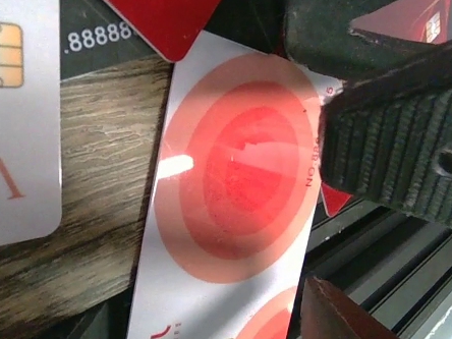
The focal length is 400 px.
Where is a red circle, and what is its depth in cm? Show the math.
Pixel: (230, 215)
Edges: (225, 282), (253, 54)
Size in the image = sqrt((253 - 225)**2 + (282 - 54)**2) = 230 px
Real size ~ 5.3 cm
Distance = focal length * real size / size in the image = 400 * 5.3 / 230 = 9.2 cm
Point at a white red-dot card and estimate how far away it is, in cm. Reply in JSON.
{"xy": [237, 187], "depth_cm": 9.1}
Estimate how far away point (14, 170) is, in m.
0.06
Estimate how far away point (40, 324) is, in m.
0.07
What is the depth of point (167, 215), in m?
0.08
